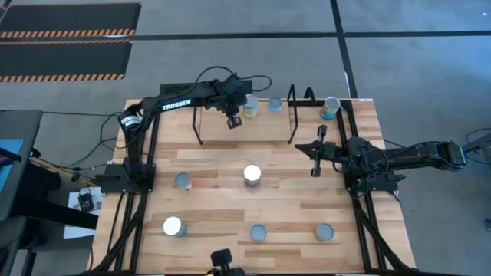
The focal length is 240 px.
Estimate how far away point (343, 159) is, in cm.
83.3
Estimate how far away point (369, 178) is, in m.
0.912
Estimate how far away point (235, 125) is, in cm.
93.7
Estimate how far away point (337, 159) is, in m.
0.837
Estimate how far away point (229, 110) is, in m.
0.947
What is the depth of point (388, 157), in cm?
80.2
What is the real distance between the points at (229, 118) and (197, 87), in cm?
20.3
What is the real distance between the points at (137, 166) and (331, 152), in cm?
68.3
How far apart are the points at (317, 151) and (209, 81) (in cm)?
44.7
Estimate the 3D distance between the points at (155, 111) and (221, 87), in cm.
23.8
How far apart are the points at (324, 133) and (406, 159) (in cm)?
26.3
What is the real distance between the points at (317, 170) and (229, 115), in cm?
39.1
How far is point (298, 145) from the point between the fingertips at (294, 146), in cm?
1.4
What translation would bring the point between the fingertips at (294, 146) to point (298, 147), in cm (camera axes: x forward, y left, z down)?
-0.9, -1.2, 0.5
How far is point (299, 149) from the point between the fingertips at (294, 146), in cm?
2.0
